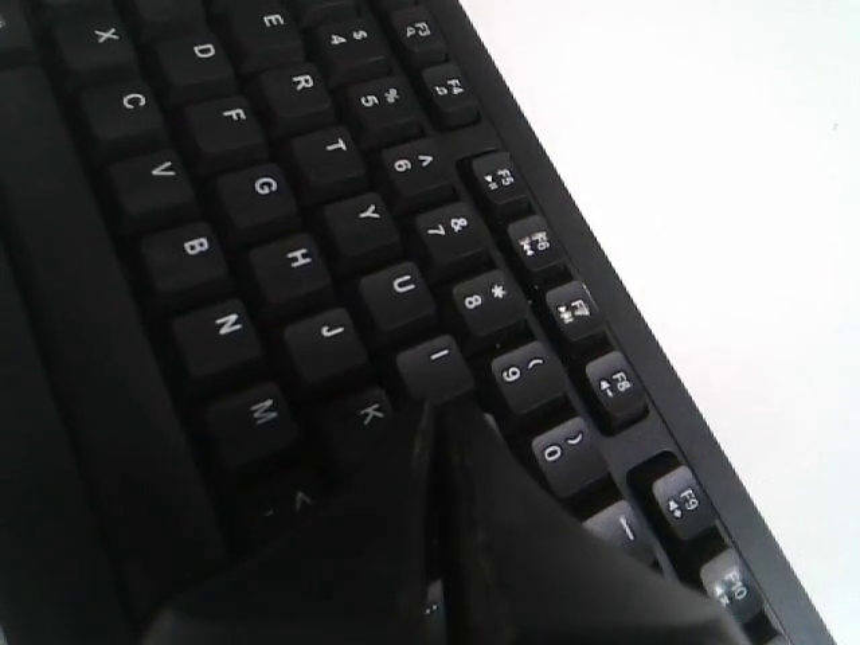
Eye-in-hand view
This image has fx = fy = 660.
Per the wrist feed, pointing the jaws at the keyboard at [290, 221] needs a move up.
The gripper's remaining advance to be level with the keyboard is two inches.
